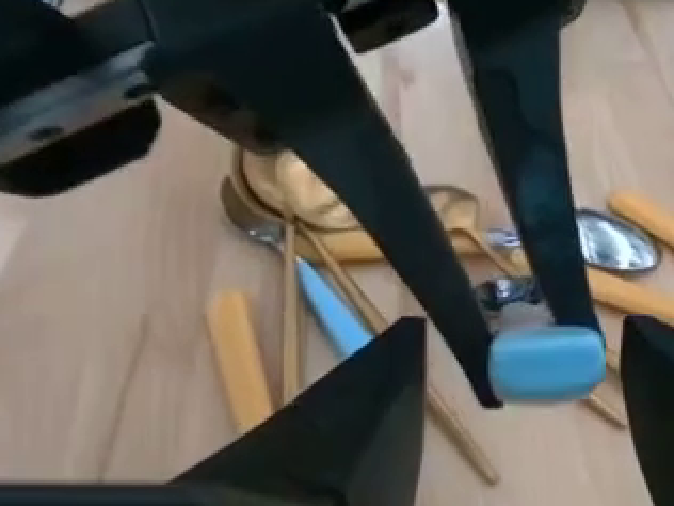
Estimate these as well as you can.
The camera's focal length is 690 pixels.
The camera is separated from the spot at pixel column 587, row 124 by 42 centimetres.
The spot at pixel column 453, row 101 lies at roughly 44 centimetres from the camera.
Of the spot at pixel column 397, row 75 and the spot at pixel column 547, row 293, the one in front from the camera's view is the spot at pixel column 547, row 293.
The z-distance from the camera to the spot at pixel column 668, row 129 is 42 centimetres.
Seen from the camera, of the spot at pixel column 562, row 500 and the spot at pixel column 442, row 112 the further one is the spot at pixel column 442, row 112.
